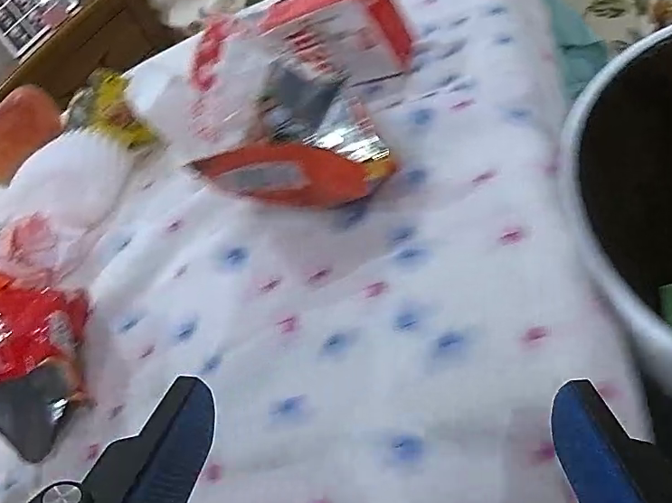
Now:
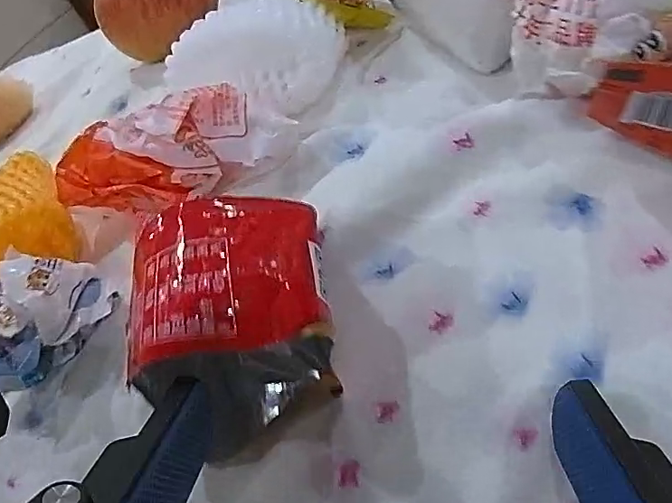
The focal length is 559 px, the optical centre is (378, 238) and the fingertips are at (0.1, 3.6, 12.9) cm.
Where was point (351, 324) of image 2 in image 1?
[105, 361]
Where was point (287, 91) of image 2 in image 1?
[84, 208]
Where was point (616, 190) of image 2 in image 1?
[258, 240]
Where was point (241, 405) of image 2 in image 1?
[41, 419]
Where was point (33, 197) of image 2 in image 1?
out of view
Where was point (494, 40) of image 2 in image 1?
[217, 135]
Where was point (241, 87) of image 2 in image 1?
[50, 211]
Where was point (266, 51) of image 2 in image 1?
[64, 182]
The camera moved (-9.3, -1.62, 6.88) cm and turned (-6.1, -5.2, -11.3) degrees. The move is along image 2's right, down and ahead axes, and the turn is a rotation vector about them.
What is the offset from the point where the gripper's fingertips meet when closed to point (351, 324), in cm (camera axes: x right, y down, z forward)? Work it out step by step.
In image 1: (105, 361)
Lens distortion: too large to triangulate
Estimated depth ≈ 15.4 cm
Right of the camera = (x - centre x) * depth / focal length = (351 - 378) * 15.4 / 559 = -0.7 cm
Down from the camera = (y - centre y) * depth / focal length = (324 - 238) * 15.4 / 559 = 2.4 cm
Offset = (right, down, depth) - fingertips = (-0.7, 2.4, 15.4) - (0.1, 3.6, 12.9) = (-0.8, -1.2, 2.5) cm
Between the fingers? no
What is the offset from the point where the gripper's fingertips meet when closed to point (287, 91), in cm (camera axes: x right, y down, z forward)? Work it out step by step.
In image 1: (84, 208)
Lens distortion: too large to triangulate
Estimated depth ≈ 22.1 cm
Right of the camera ≈ -3.7 cm
Down from the camera ≈ -6.0 cm
Offset = (right, down, depth) - fingertips = (-3.7, -6.0, 22.1) - (0.1, 3.6, 12.9) = (-3.8, -9.6, 9.2) cm
Between the fingers? no
